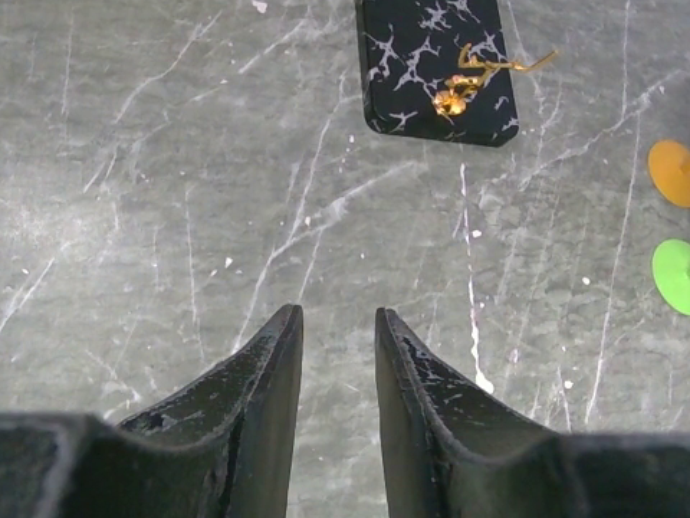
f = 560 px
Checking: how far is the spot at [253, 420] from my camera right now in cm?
8 centimetres
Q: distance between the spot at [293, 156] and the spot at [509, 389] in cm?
24 centimetres
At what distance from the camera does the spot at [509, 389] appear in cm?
43 centimetres
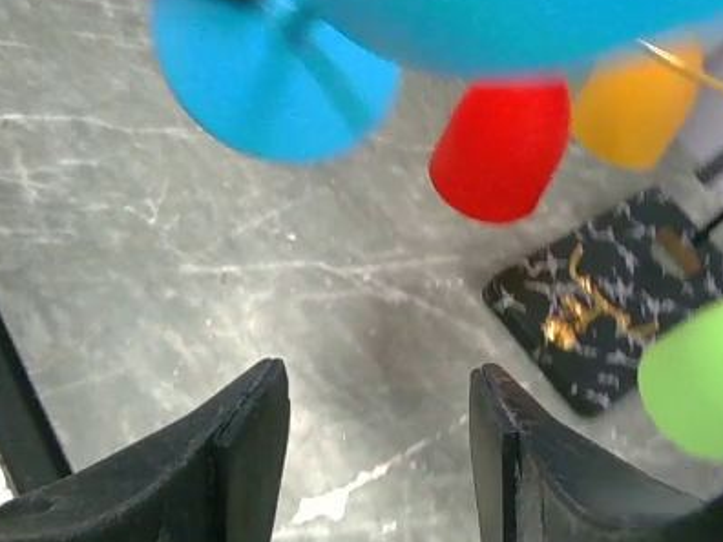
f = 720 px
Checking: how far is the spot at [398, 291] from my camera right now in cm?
57 centimetres
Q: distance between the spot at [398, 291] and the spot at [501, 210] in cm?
13 centimetres
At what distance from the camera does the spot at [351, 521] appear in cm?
46 centimetres
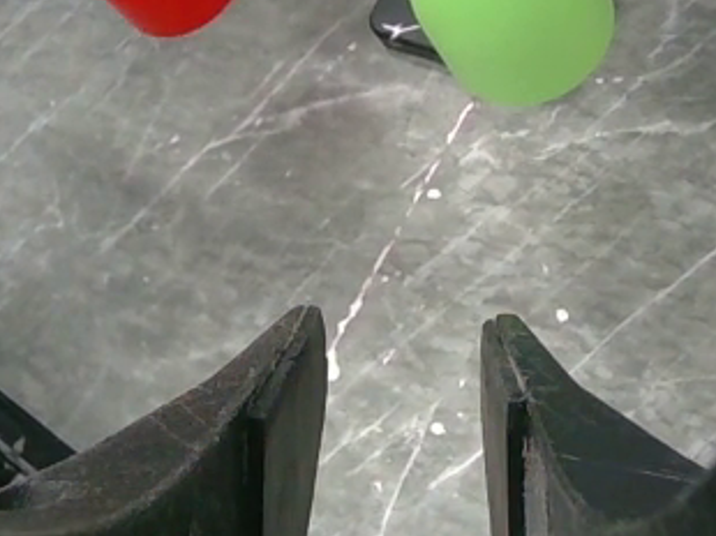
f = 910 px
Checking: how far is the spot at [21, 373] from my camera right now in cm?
65 centimetres
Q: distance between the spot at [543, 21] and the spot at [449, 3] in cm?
4 centimetres
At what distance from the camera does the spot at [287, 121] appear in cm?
62 centimetres
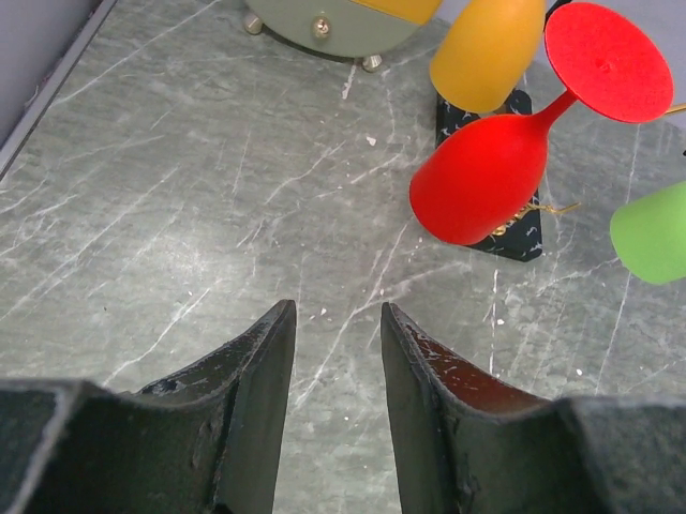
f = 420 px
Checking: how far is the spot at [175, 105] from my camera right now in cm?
44 centimetres
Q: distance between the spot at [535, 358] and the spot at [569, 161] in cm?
31 centimetres
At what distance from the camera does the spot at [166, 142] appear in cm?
43 centimetres
